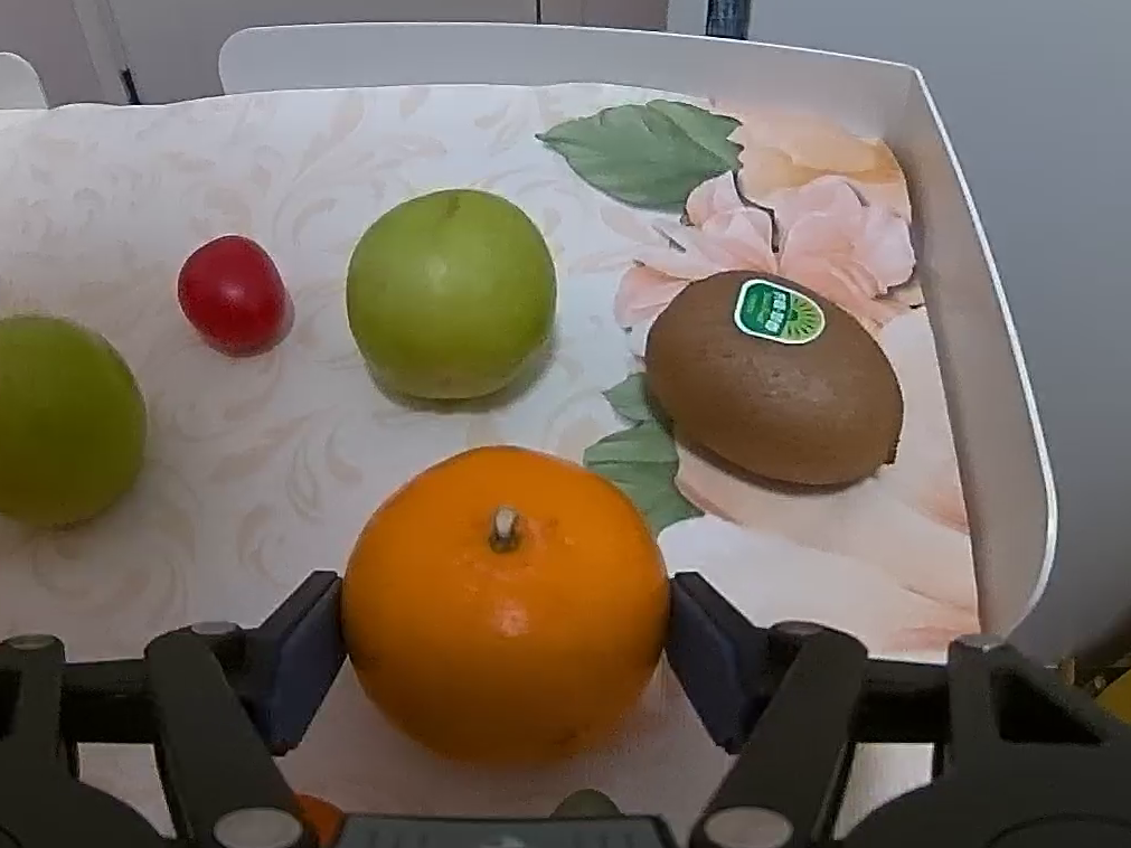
- From the camera's viewpoint, should the kiwi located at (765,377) be moved left or right to close the sideways gap to the red fruit located at (231,286)?
- Left.
- After rotating the image a quarter turn to the right, would the red fruit located at (231,286) sit below or above the kiwi?
- Above.
- If the photo is revealed on screen with an upward wipe, which of the red fruit located at (231,286) or the big orange located at (503,594) shows up first?
- The big orange.
